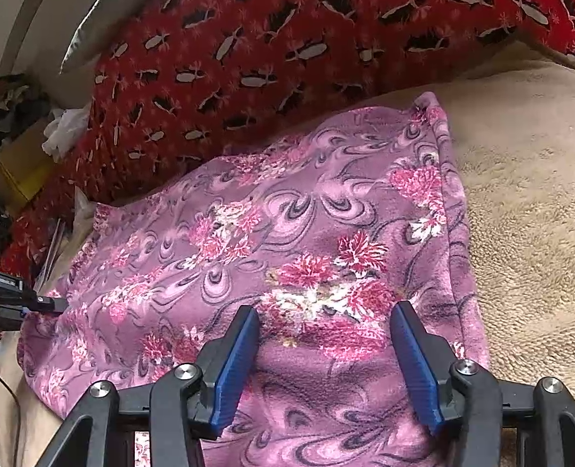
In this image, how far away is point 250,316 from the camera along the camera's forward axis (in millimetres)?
114

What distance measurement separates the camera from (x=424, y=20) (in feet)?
0.83

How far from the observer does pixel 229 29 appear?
0.33 m

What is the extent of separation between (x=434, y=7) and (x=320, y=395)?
365mm

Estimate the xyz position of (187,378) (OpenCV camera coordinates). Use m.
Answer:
(-0.028, 0.040, 0.075)

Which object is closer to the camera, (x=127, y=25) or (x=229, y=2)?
(x=229, y=2)

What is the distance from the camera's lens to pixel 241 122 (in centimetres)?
42.5

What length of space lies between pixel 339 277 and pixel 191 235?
0.13 m

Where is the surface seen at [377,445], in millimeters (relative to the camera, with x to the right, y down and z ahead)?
(28, 71, 82)

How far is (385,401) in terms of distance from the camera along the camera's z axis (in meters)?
0.09

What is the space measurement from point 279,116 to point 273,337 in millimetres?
344

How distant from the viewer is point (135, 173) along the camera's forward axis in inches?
22.31

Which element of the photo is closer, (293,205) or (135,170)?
(293,205)

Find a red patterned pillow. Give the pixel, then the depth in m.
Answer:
(316, 15), 0.289 m

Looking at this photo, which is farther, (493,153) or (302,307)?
(493,153)

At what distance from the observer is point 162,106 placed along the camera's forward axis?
1.439ft

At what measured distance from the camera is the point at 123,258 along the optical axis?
27.2 cm

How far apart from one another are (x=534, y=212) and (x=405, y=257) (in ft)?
0.22
